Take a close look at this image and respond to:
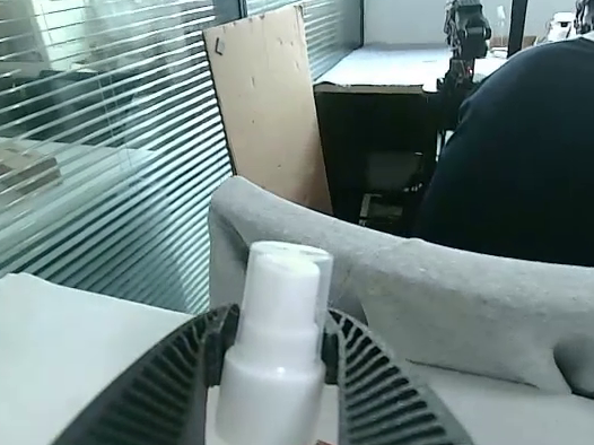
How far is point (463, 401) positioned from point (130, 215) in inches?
31.71

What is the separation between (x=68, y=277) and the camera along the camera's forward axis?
96.5cm

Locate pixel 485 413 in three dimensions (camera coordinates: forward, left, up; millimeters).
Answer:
(493, -183, -187)

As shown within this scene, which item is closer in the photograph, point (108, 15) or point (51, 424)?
point (51, 424)

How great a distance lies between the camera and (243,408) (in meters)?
0.121

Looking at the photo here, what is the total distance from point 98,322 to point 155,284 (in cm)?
50.6

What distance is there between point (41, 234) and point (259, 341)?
90.3 centimetres

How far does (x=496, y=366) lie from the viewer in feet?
1.683

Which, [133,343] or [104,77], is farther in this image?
[104,77]

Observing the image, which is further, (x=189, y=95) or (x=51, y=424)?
(x=189, y=95)

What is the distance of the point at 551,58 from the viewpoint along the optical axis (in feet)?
2.170

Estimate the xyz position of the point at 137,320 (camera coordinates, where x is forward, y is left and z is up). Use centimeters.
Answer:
(67.9, 21.4, -13.1)

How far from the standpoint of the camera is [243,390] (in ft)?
0.392

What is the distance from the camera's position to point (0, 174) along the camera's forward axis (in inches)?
32.72

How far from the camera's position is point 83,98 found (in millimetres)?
956

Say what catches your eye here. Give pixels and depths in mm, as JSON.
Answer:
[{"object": "brown board", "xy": [267, 105], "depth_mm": 1275}]

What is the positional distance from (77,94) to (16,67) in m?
0.124

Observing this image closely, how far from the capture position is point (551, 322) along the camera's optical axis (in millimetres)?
440
